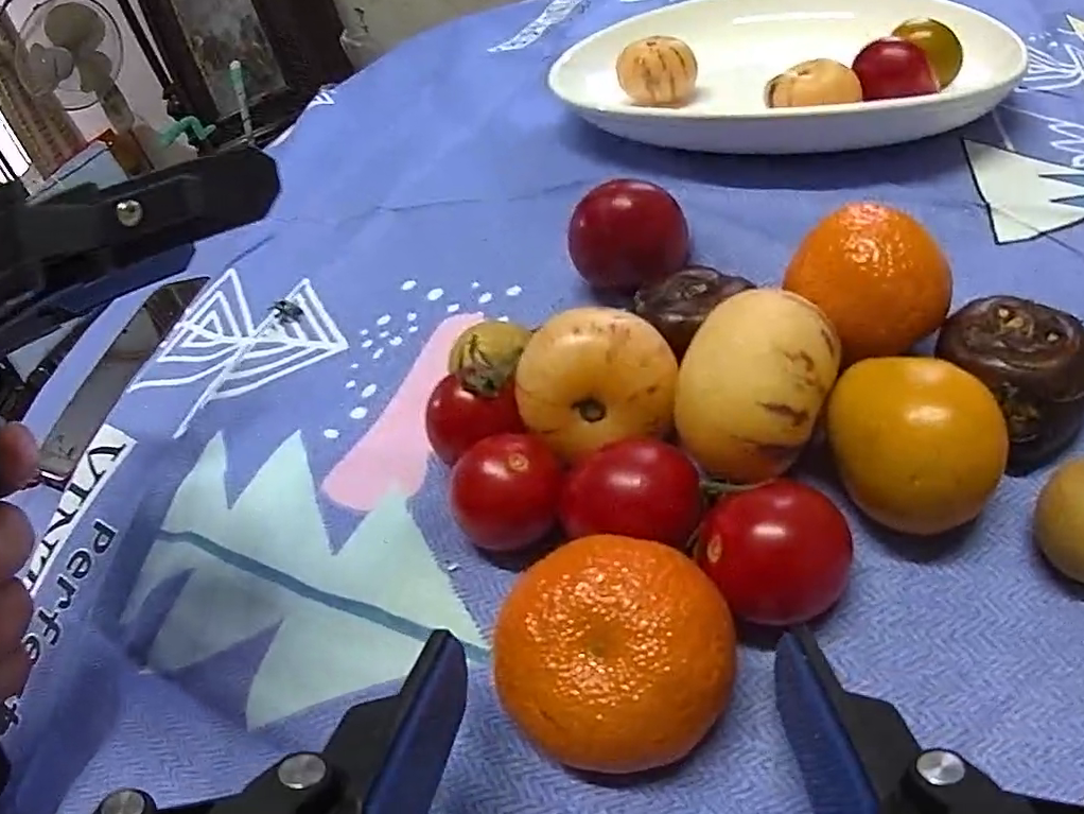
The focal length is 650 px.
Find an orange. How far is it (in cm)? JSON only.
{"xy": [616, 638], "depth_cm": 10.8}
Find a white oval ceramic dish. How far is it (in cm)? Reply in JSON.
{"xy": [751, 34], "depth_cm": 35.0}
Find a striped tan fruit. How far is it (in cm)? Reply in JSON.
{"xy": [658, 68], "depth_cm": 27.7}
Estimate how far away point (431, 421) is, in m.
0.171
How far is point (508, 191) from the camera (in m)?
0.289
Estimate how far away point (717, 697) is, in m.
0.110
